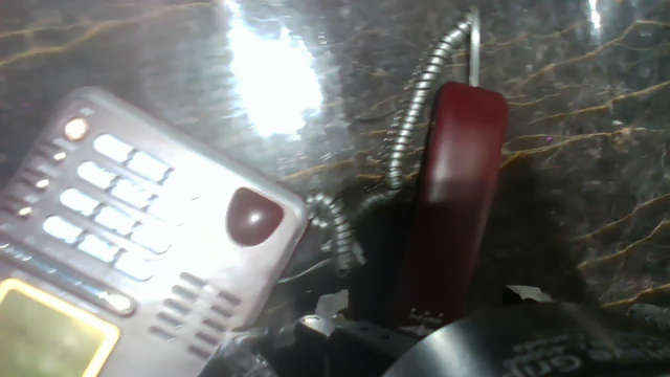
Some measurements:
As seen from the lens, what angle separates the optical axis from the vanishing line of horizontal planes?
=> 82 degrees
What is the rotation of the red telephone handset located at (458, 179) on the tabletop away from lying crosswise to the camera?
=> 77 degrees
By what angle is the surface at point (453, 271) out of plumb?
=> 88 degrees
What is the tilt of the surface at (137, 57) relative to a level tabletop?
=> 0 degrees
